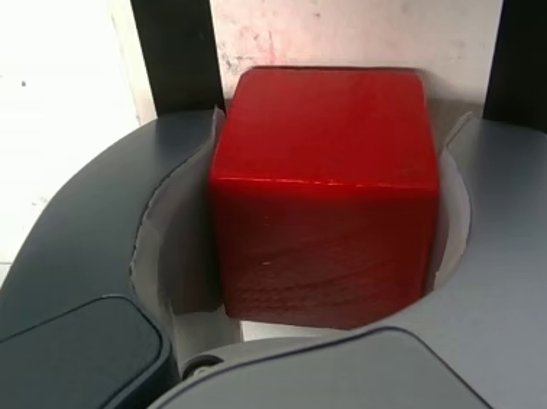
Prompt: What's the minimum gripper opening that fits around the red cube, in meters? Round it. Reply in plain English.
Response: To grasp the red cube, the gripper must open about 0.04 m.

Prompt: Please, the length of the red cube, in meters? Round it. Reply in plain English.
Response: In the real world, the longest dimension of the red cube is about 0.06 m.

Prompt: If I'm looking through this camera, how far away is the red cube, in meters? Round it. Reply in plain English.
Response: The red cube sits 0.10 m from the camera.

